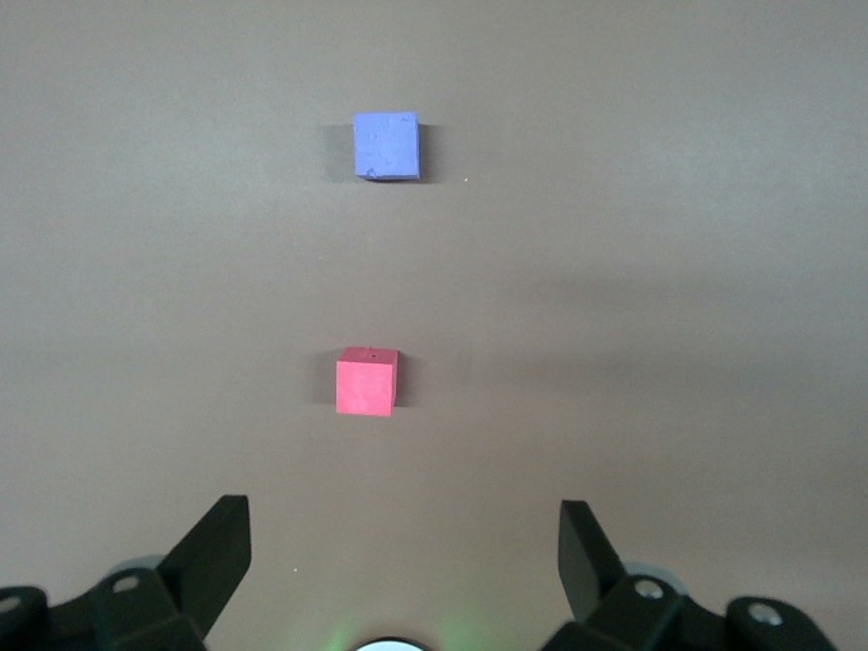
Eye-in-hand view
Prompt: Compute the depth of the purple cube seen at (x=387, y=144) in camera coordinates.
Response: 51.3 cm.

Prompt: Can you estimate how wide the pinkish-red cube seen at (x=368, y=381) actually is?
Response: About 6.7 cm across.

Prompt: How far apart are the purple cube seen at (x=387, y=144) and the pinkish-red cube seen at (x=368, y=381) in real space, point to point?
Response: Close to 24.4 cm.

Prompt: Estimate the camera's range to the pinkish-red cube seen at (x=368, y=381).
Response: It's about 56.5 cm away.

